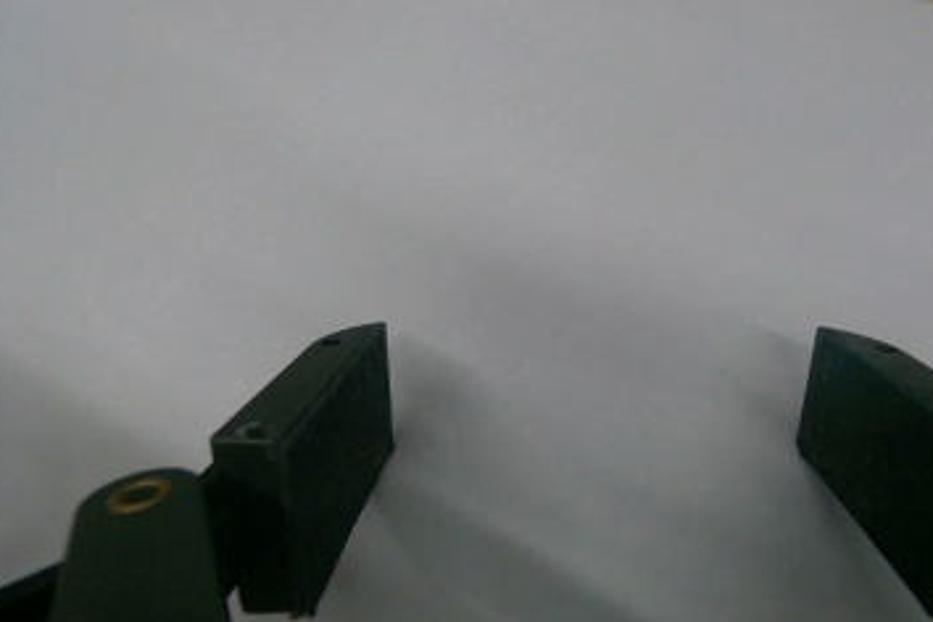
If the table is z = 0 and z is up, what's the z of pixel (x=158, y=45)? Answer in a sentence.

Its height is 0.0 cm.

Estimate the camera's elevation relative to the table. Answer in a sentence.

The camera is at 10.0 cm.

